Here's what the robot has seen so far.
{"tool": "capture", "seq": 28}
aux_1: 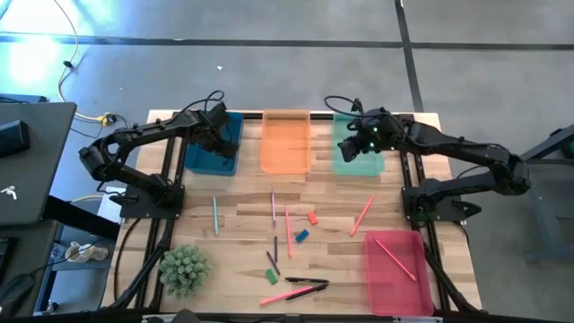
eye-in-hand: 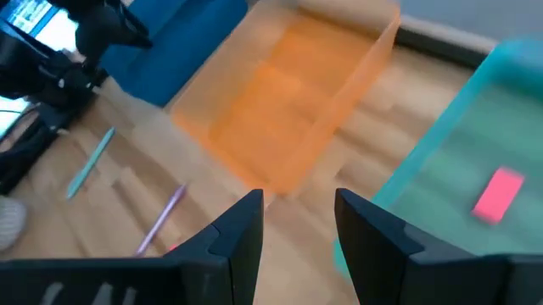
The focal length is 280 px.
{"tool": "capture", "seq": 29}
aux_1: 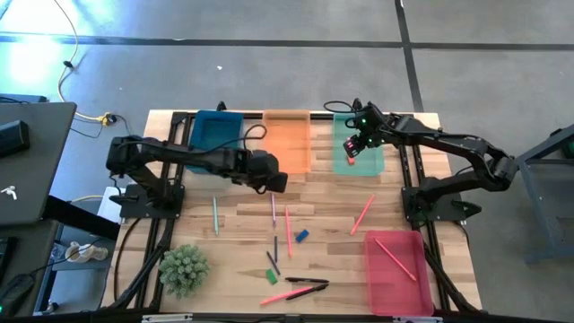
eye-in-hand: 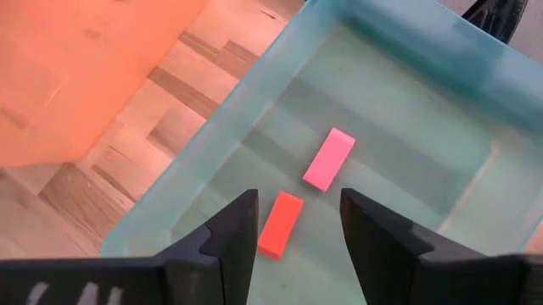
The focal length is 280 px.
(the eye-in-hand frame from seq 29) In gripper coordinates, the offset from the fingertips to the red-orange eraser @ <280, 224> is 0.8 centimeters to the left, 6.9 centimeters down and 8.2 centimeters forward.
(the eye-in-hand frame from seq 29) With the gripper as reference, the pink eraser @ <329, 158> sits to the right.
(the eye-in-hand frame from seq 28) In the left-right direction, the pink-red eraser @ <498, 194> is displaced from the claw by 19.5 centimeters to the right.
